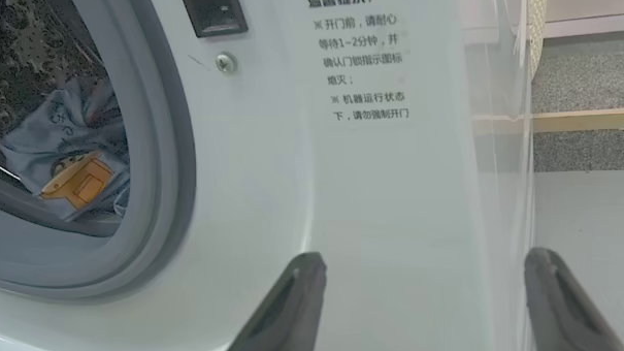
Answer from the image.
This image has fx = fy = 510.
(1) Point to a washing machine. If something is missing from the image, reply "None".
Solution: <386, 236>
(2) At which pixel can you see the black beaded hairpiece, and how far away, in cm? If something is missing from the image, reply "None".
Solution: None
